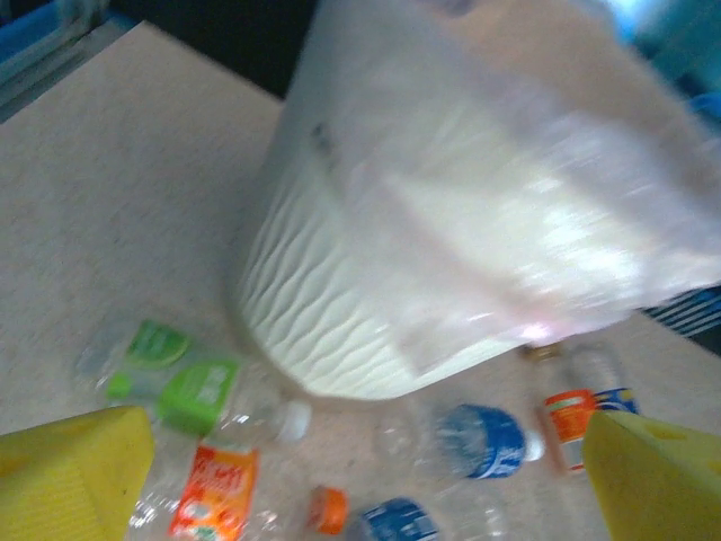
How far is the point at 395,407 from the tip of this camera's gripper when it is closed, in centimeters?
32.0

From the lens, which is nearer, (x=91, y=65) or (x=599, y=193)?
(x=599, y=193)

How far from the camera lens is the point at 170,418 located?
28.5cm

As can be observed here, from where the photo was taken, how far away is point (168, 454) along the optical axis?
28.3 centimetres

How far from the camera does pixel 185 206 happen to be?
0.425 m

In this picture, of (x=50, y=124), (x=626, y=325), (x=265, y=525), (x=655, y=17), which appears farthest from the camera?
(x=626, y=325)

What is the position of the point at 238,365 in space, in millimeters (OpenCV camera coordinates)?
(-88, 69, 315)

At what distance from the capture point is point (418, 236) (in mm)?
153

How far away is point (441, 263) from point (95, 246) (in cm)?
32.9

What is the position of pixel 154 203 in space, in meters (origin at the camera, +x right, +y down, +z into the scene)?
(-0.194, -0.063, 0.412)

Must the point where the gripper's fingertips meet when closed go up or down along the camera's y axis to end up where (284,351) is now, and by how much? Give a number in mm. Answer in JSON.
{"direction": "down", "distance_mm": 26}

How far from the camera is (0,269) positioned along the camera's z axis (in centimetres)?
32.2

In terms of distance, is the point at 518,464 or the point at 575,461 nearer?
the point at 518,464

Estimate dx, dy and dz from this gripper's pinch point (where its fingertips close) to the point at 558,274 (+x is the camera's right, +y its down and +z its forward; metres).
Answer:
(0.058, -0.033, 0.038)

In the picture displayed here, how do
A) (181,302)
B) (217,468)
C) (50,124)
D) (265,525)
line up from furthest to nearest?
(50,124) > (181,302) > (265,525) > (217,468)

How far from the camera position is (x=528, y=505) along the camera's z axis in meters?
0.434

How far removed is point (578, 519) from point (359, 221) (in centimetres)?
46.0

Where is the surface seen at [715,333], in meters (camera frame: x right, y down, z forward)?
(0.617, 0.110, 0.753)

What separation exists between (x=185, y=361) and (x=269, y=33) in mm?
412

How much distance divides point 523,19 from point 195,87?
373mm

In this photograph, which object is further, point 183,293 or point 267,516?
point 183,293

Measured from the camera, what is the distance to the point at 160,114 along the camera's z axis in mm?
471

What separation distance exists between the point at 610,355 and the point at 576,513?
185 mm

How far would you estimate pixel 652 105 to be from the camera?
12.21 inches

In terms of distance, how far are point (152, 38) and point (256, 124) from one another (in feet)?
0.530

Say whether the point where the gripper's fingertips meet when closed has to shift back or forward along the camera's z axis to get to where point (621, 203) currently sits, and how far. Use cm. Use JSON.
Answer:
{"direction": "forward", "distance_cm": 2.7}

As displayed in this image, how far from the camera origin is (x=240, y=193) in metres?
0.466
